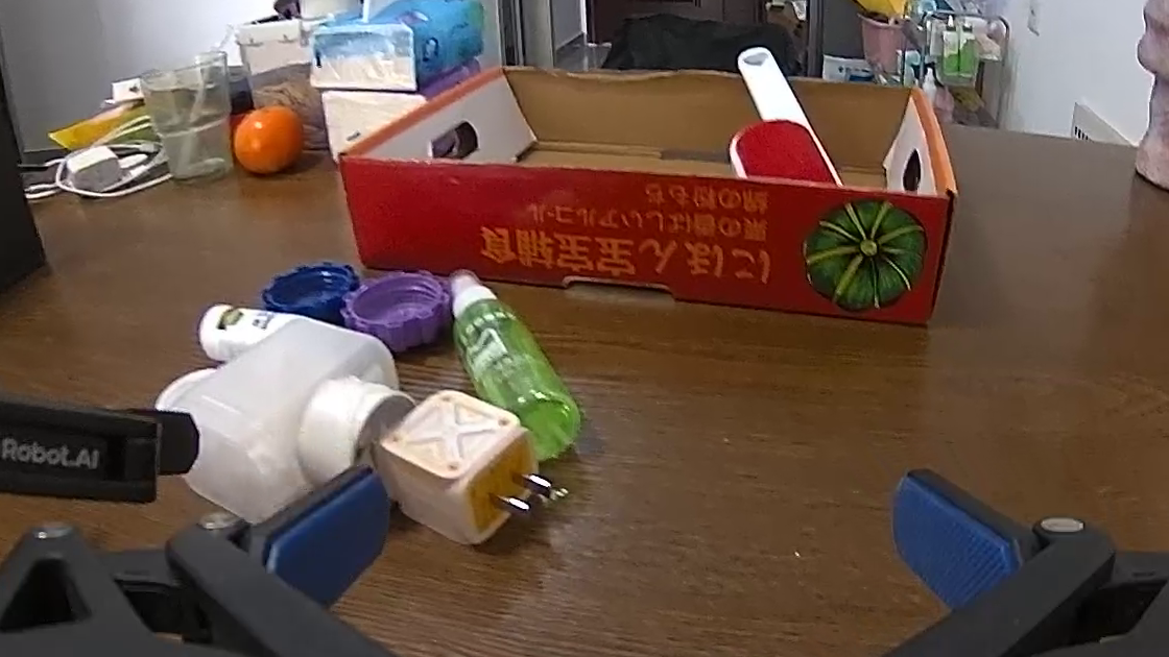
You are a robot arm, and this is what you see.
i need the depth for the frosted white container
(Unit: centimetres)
25 cm
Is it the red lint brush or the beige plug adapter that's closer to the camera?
The beige plug adapter
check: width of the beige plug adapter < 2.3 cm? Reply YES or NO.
NO
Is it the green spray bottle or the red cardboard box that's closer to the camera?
The green spray bottle
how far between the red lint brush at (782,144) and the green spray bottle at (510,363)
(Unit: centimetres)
23 cm
